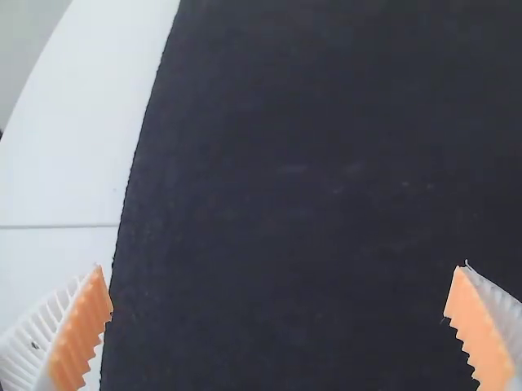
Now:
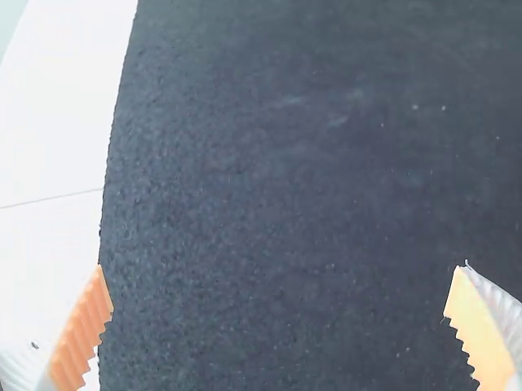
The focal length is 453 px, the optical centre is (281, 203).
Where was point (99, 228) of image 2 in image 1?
[113, 260]
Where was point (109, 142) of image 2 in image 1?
[127, 184]
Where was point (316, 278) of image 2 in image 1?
[303, 319]
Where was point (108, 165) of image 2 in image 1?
[124, 205]
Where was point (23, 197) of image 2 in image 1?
[39, 223]
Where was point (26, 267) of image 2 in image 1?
[38, 287]
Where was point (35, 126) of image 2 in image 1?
[54, 160]
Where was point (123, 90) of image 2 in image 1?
[142, 140]
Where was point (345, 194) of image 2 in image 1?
[333, 250]
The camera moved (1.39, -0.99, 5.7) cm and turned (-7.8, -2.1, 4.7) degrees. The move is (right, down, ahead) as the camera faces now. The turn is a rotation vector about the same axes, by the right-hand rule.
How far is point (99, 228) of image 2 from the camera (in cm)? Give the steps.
Same point in image 1: (113, 260)
Lens distortion: too large to triangulate
Estimated depth ≈ 37.6 cm
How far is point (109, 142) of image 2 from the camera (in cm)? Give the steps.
Same point in image 1: (127, 184)
Lens distortion: too large to triangulate
Estimated depth ≈ 40.9 cm
